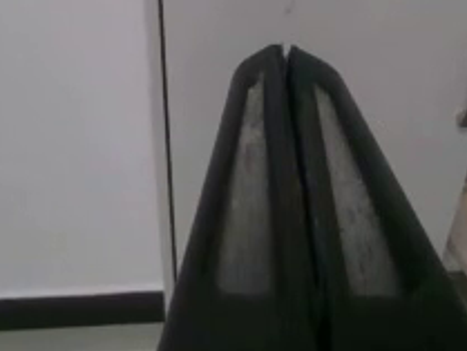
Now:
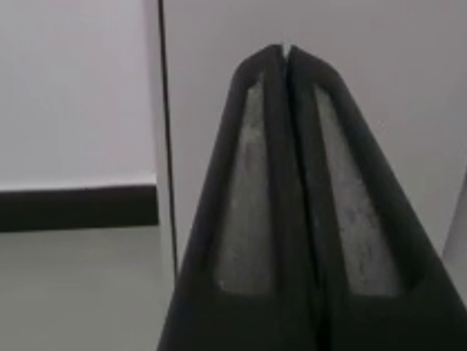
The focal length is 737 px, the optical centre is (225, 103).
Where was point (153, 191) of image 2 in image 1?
[159, 296]
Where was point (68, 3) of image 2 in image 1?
[90, 156]
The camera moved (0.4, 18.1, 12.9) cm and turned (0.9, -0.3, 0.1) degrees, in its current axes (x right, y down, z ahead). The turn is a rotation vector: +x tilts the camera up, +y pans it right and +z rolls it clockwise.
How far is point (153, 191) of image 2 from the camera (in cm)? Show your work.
Same point in image 1: (159, 296)
Lens distortion: small
Corrected for the turn = (159, 296) rotated by (-0.9, 0.3, -0.1) degrees = (163, 308)
Shift in y = 308 - 191 = 117 px
Pixels from centre = 308 - 103 = 205 px
Depth = (focal length * move down - pixels from centre * move ahead) / shift = (737 * 18.1 - 205 * 12.9) / 117 = (13339.7 - 2644.5) / 117 = 10695.2 / 117 = 91.4 cm
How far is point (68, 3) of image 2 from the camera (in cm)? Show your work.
Same point in image 1: (90, 156)
Lens distortion: small
Corrected for the turn = (90, 156) rotated by (-0.9, 0.3, -0.1) degrees = (94, 168)
Shift in y = 168 - 3 = 165 px
Pixels from centre = 168 - 103 = 65 px
Depth = (focal length * move down - pixels from centre * move ahead) / shift = (737 * 18.1 - 65 * 12.9) / 165 = (13339.7 - 838.5) / 165 = 12501.2 / 165 = 75.8 cm
